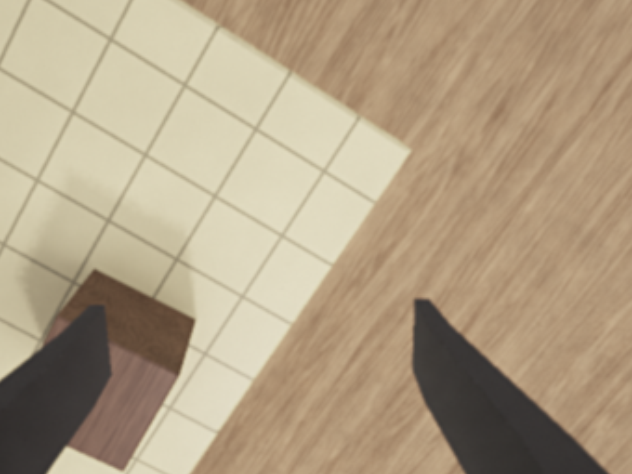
> Can you tell how far the surface at [461, 142] is from the camera, in cm? Don't use digits.
One hundred five centimetres.
> Quick sanity check: the surface at [454, 201] more than 50 centimetres out from the camera? True or false?
True.
> I want to know how far the surface at [484, 54] is from the camera. Report lengths in cm. Don't use digits.
One hundred one centimetres.
